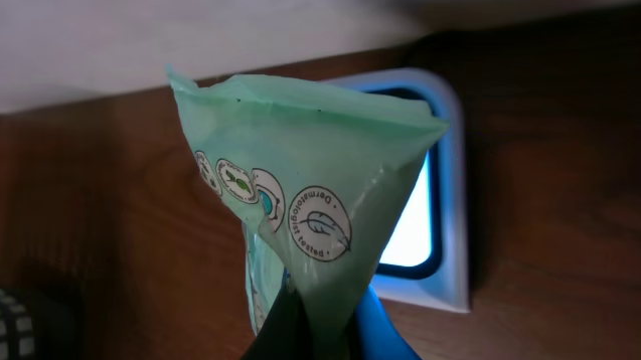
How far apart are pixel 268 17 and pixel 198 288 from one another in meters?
0.245

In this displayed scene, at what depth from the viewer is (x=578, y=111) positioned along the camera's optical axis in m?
0.179

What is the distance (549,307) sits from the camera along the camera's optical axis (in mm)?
175

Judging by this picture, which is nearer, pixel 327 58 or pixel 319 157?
pixel 319 157

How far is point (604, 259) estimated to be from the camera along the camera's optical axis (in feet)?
0.546

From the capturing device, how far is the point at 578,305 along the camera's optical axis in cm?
16.9

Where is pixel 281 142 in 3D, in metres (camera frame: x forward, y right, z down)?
(0.077, -0.009, -0.009)

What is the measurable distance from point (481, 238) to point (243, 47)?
216 millimetres

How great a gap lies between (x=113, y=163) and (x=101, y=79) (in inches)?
4.13

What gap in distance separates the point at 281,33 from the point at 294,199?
0.187 meters

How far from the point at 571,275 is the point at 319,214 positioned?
0.567ft

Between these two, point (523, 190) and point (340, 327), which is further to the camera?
point (523, 190)

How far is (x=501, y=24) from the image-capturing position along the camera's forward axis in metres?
0.202

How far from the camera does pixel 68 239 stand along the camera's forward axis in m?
0.447

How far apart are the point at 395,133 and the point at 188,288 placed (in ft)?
1.009

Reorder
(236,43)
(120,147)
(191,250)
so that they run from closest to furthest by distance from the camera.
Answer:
1. (236,43)
2. (191,250)
3. (120,147)

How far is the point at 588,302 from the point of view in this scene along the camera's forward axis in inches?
6.60

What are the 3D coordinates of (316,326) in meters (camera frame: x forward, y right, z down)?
(0.071, -0.001, 0.032)

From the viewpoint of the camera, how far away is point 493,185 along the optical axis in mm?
196

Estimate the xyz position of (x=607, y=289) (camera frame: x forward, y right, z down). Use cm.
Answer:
(16.5, 14.5, 5.5)

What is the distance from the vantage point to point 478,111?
20.5 centimetres

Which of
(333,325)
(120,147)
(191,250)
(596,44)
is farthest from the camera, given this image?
(120,147)

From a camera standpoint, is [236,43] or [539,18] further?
[236,43]
